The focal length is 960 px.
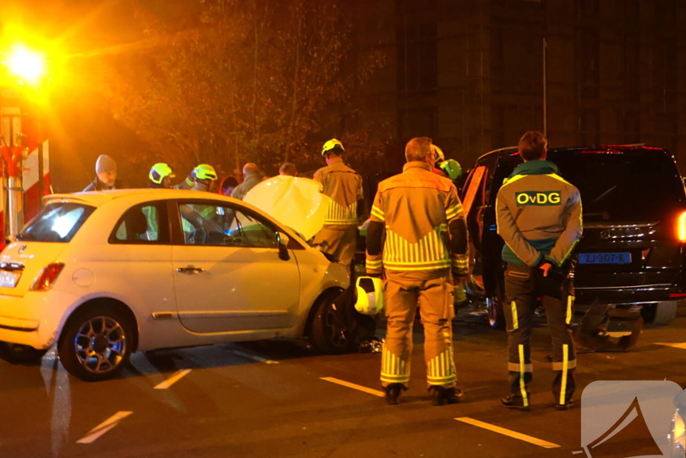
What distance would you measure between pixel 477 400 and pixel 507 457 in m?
1.49

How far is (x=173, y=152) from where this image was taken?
3139cm

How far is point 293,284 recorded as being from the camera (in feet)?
28.8

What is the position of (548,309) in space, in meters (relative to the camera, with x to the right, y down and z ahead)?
(1.44, 0.56, 6.74)

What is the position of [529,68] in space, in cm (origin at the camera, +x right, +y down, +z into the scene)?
(824, -708, 4261)

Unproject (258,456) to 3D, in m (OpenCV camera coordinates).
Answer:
(-0.50, 1.33, 5.63)

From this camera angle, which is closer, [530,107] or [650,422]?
[650,422]

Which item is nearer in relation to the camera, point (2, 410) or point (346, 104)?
point (2, 410)

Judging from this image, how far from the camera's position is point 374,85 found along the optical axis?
141 feet

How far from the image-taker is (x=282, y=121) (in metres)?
29.8

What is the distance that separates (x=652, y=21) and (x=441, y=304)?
44282 millimetres

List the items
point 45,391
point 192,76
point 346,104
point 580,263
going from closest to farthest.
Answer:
point 45,391 < point 580,263 < point 192,76 < point 346,104

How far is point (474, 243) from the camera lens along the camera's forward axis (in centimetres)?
1033

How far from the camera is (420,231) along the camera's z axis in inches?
266

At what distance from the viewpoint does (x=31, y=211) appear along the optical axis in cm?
1011

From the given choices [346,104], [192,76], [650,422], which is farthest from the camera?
[346,104]

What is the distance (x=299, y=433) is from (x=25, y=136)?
17.3ft

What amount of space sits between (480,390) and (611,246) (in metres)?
2.69

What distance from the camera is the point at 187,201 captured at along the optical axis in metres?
8.40

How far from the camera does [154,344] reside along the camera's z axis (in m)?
8.08

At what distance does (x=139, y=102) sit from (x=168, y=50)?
1881mm

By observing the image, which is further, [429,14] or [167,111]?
[429,14]

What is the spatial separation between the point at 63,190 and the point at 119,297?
3239 cm
